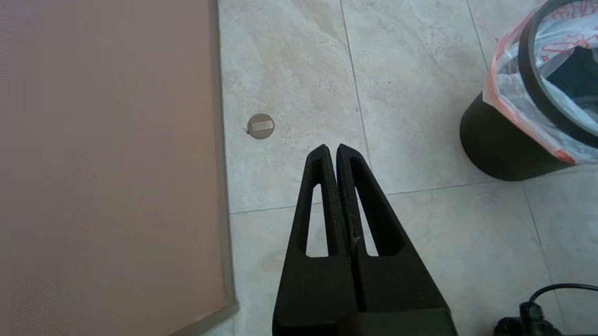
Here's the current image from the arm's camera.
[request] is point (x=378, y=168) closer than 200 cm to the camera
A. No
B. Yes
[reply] B.
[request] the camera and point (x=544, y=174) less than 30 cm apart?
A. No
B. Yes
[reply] A.
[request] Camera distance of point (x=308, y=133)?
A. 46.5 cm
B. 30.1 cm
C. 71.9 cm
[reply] C.
